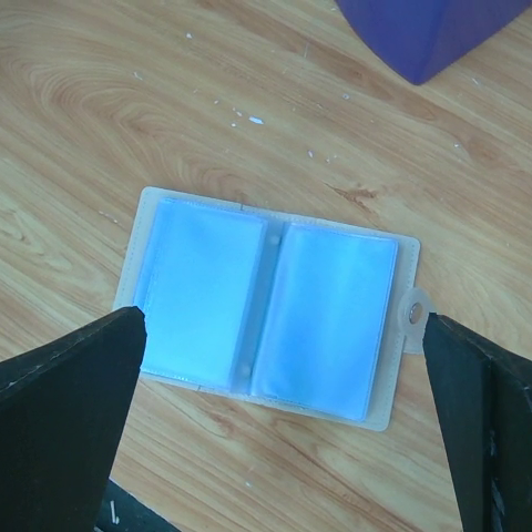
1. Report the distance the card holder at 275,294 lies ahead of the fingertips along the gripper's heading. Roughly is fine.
about 7 cm
